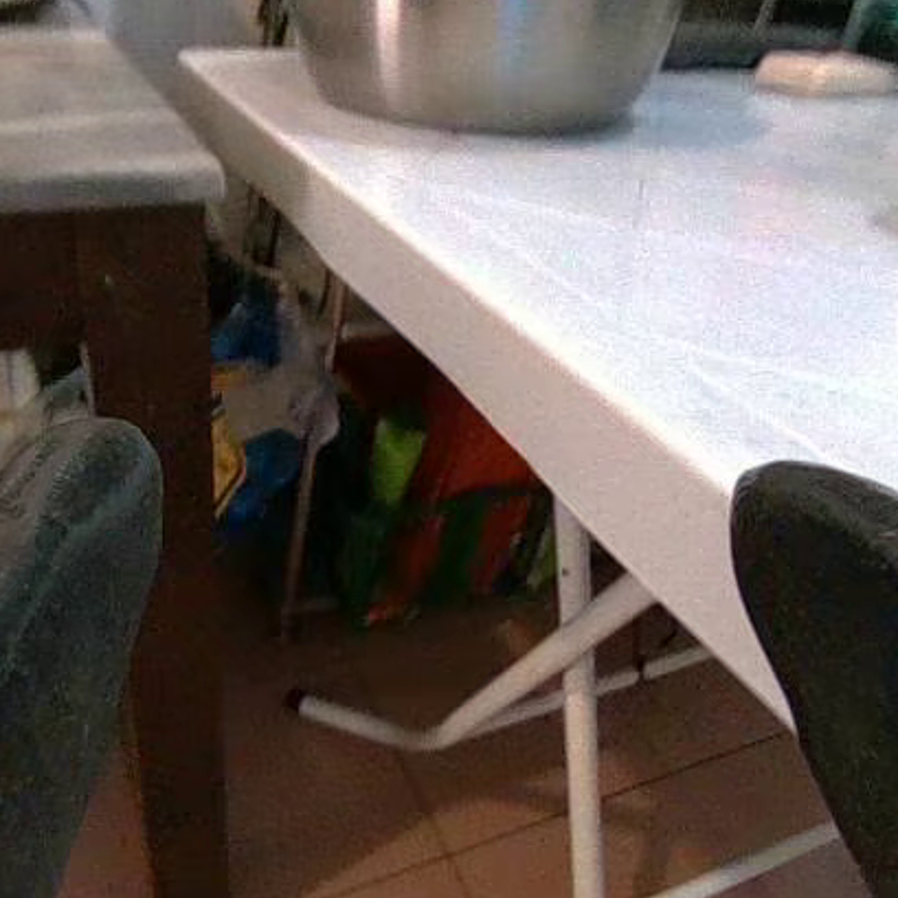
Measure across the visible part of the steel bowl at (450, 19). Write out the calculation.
Actual size: about 21.5 cm
Edges: (290, 9), (672, 34)
Size in the image = sqrt((672 - 290)^2 + (34 - 9)^2) = 383 px
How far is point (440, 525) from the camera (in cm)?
101.9
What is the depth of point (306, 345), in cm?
81.9
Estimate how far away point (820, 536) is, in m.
0.084
